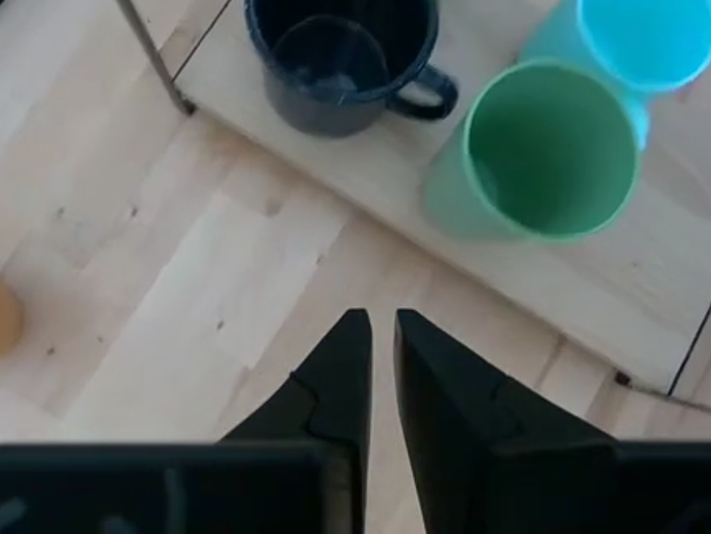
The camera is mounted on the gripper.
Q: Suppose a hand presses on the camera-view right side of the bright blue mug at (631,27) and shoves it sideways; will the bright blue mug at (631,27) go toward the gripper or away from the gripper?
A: toward the gripper
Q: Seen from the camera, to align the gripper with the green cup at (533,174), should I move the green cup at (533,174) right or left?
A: left
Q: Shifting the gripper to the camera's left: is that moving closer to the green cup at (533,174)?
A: no
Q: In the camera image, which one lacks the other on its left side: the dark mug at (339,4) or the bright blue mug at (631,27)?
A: the dark mug
